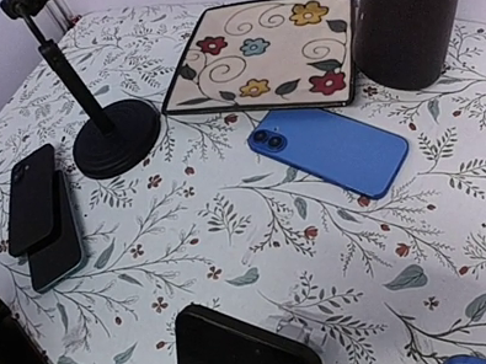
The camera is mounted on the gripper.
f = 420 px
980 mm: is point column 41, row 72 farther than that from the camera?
No
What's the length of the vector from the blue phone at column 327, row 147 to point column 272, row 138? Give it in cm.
Best guess: 5.5 cm.
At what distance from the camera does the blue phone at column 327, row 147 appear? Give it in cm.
It's about 38.1 cm away.
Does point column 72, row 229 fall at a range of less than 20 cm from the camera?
No
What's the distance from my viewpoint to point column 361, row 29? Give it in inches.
That's 15.2 in.
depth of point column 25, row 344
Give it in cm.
Its depth is about 34.3 cm.
